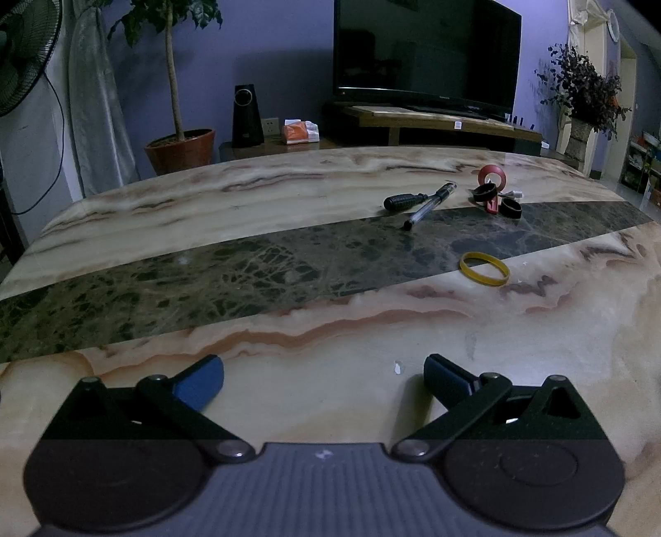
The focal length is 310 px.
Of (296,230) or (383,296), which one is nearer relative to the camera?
(383,296)

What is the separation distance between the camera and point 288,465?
0.179 feet

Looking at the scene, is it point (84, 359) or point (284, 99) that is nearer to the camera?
point (84, 359)

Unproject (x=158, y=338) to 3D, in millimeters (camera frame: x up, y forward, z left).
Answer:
(-33, 172, 106)

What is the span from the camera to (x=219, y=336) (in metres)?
0.175

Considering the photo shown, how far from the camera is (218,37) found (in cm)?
93.4

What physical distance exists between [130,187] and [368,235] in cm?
40.6

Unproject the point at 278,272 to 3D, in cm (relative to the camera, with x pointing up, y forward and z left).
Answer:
(1.0, 22.5, 3.5)

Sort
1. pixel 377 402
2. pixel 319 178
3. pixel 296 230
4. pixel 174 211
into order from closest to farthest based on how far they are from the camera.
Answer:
pixel 377 402, pixel 296 230, pixel 174 211, pixel 319 178

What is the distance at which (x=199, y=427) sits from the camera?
6.6cm

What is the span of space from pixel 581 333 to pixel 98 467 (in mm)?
268

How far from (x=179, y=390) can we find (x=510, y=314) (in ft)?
0.669

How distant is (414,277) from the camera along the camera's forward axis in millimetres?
219

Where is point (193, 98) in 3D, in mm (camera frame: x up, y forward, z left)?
(816, 1064, 577)

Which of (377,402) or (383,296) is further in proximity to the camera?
(383,296)

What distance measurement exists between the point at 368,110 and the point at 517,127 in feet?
2.928

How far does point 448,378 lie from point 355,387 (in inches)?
1.94

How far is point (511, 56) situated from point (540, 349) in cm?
175.8

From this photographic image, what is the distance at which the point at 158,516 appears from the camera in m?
0.035

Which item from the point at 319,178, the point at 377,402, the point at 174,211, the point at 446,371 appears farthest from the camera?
the point at 319,178

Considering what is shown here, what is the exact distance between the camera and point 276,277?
22.0 cm

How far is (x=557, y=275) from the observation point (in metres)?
0.224

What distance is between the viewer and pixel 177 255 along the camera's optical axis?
0.246m
